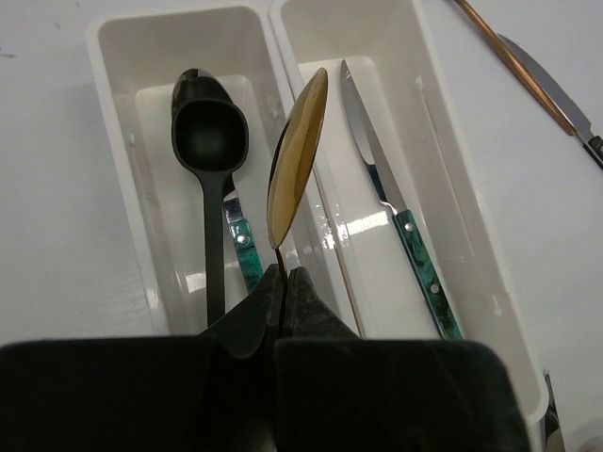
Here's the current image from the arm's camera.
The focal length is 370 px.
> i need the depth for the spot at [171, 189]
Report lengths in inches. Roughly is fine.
9
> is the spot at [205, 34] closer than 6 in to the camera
no
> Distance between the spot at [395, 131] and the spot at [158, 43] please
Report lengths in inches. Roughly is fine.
7
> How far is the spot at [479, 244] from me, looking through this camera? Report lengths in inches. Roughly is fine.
9
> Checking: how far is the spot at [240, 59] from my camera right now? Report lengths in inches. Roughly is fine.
10
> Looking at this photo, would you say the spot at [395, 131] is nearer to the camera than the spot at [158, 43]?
no
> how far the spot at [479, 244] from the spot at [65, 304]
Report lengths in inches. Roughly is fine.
10
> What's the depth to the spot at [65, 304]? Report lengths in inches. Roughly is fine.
9
